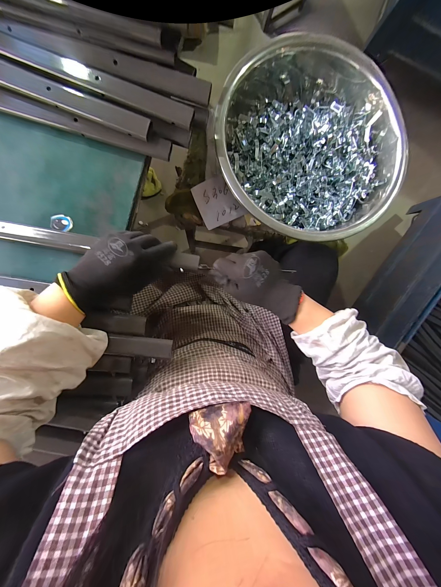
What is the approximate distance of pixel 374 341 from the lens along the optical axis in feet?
0.996

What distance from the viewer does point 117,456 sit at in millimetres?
169

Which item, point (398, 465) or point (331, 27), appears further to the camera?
point (331, 27)

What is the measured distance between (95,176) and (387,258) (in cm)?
126.6

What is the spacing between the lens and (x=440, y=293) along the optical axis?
73.0 cm

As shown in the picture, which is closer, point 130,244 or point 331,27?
point 130,244

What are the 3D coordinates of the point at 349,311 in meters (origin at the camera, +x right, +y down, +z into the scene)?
(0.201, 0.028, 0.318)

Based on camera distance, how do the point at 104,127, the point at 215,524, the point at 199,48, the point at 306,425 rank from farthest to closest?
the point at 199,48
the point at 104,127
the point at 306,425
the point at 215,524

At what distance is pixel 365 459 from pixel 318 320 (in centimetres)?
16.8

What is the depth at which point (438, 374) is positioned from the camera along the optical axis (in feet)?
3.396

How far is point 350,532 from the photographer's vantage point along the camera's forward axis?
146 millimetres

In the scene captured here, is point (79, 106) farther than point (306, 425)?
Yes

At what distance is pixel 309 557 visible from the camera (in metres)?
0.135

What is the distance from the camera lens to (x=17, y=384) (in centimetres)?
22.1

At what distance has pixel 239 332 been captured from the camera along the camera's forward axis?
45.3 centimetres

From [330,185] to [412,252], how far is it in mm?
803

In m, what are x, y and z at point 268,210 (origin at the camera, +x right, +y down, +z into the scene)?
(0.102, -0.177, 0.436)

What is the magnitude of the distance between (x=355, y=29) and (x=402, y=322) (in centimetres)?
147.7

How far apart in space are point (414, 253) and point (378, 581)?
1.157m

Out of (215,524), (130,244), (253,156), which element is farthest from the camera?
(253,156)

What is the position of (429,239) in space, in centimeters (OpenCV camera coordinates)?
(91.2, -23.5, 89.2)

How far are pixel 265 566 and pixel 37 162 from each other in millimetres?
519

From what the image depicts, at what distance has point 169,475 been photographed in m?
0.174
